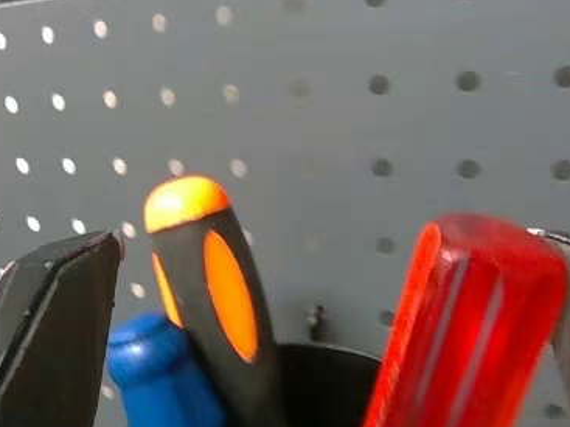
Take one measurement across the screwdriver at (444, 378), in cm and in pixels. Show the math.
Physical size ≈ 2.2 cm
Edge pixels: (382, 360), (522, 402)
Size in pixels = √((522 - 382)² + (402 - 360)²) = 146 px
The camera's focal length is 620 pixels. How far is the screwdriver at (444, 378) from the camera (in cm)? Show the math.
Distance = focal length × physical size / size in pixels = 620 × 2.2 / 146 = 9.3 cm
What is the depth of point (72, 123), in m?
0.226
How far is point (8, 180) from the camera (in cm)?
24.7
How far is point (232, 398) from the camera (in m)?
0.149
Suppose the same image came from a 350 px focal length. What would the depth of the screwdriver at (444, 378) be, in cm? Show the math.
Distance = focal length × physical size / size in pixels = 350 × 2.2 / 146 = 5.3 cm
